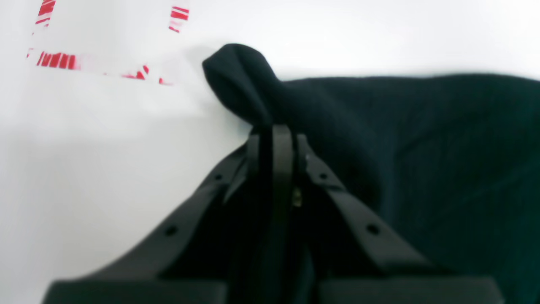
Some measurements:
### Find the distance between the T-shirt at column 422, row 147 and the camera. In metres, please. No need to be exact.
0.13m.

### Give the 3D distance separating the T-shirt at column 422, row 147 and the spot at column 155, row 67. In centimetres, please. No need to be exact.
15cm.

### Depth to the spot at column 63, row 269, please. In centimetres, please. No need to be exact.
12cm.

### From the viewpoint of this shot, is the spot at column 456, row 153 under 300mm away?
Yes.

